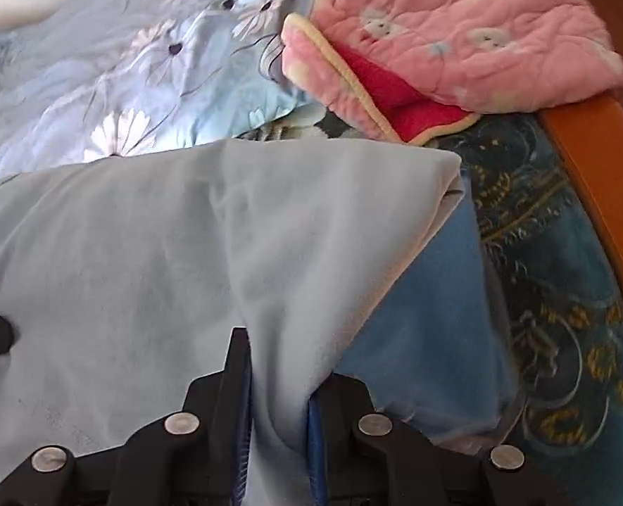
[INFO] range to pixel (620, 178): 42.3cm
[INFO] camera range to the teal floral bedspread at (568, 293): 41.2cm
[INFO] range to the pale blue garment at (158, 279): 15.1cm
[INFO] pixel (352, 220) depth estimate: 12.1cm
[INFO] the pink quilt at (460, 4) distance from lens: 50.6cm
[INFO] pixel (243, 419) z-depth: 8.3cm
